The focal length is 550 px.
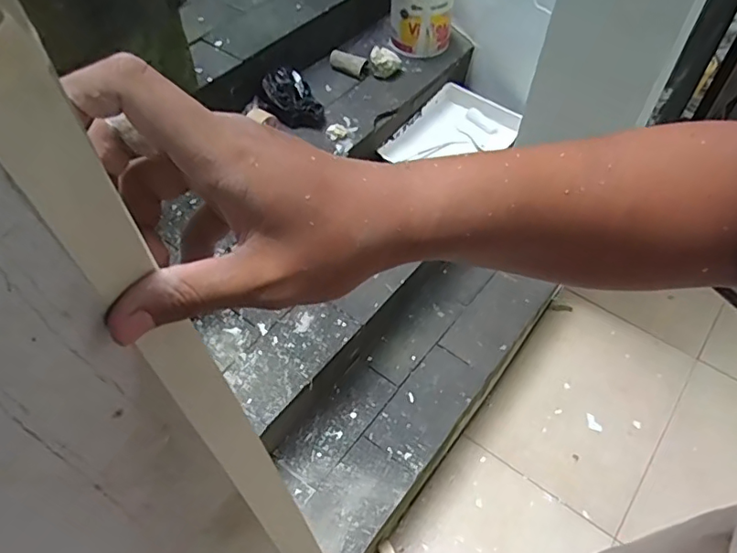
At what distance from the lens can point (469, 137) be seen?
5.028ft

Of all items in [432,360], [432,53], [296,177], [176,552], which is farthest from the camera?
[432,53]

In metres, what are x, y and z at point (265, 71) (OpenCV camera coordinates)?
(-0.254, -0.505, 1.360)

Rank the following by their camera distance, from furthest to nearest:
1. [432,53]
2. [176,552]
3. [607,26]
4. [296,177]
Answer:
1. [432,53]
2. [607,26]
3. [176,552]
4. [296,177]

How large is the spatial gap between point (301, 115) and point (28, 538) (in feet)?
4.075

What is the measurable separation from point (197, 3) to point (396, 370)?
1.080 meters

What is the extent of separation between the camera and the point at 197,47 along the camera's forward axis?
132.5cm

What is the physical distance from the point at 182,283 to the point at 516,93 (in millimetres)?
1503

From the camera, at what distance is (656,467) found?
1369 mm

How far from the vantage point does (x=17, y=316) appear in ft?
0.598

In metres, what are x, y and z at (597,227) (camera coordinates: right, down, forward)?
(0.121, -0.026, 0.289)

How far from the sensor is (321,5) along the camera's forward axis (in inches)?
57.29

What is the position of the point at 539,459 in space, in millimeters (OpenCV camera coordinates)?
(427, 459, 1370)

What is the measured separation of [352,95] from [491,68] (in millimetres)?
437

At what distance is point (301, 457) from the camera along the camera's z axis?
119.0cm

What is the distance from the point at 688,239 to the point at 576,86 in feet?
3.784

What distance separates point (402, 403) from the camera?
4.180 ft

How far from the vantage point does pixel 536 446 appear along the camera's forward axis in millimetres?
1387

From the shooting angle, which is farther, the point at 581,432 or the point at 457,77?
the point at 457,77

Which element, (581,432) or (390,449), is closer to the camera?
(390,449)

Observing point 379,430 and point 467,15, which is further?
point 467,15

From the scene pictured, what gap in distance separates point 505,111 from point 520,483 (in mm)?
984

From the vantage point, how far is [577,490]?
133.1 cm
